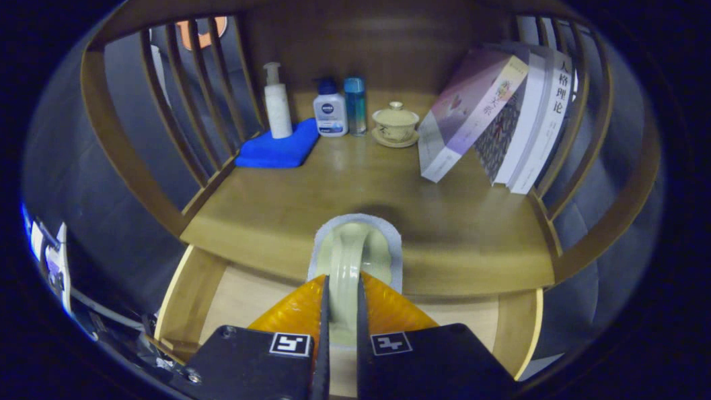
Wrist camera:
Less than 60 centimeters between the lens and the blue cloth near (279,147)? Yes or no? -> yes
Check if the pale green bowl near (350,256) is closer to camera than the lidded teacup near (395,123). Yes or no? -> yes
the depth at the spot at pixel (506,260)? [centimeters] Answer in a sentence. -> The depth of the spot at pixel (506,260) is 20.1 centimeters.
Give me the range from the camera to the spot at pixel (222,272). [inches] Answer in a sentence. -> Measured from the camera, the spot at pixel (222,272) is 12.5 inches away.
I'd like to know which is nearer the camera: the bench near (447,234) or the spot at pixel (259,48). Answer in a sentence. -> The nearer to the camera, of the bench near (447,234) and the spot at pixel (259,48), is the bench near (447,234).
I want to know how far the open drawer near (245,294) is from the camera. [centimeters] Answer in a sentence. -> The open drawer near (245,294) lies at roughly 30.0 centimeters from the camera.
